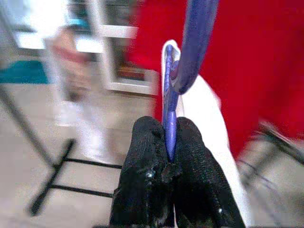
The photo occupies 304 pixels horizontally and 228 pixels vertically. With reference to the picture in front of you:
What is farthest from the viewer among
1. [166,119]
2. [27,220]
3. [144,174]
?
[27,220]

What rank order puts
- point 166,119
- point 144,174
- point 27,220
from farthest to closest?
point 27,220, point 166,119, point 144,174

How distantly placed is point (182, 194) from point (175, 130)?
25 mm

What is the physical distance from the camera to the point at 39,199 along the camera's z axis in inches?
32.30

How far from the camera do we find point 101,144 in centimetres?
59.7

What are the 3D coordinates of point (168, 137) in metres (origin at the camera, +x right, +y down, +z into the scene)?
(0.006, 0.010, 0.075)

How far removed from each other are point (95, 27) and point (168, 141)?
102.3cm

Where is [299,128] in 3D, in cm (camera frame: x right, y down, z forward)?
(25.1, 2.7, 32.3)

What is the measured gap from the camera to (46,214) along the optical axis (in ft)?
2.61

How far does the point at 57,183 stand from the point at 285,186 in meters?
1.02

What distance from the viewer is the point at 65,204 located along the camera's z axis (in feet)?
2.67

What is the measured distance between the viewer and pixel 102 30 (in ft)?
3.20

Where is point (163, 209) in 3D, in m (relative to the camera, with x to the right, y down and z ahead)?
(0.004, 0.029, 0.058)

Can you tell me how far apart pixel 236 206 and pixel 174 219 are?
20mm

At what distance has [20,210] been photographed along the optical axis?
811 millimetres

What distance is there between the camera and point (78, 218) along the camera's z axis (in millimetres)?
779

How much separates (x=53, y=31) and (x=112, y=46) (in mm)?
776

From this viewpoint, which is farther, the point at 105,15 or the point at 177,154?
the point at 105,15

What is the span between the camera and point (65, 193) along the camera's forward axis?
83.9 cm

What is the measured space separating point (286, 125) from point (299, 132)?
0.069 ft

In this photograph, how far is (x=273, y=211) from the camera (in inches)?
30.64

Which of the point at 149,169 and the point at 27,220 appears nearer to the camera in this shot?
the point at 149,169

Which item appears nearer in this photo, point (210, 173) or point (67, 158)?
point (210, 173)
